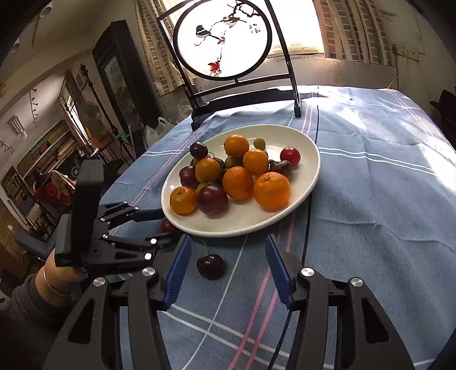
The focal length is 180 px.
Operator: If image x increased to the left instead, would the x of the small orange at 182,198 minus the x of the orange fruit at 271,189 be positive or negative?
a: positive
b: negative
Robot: a
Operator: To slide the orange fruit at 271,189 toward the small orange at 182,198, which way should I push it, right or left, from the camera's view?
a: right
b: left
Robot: b
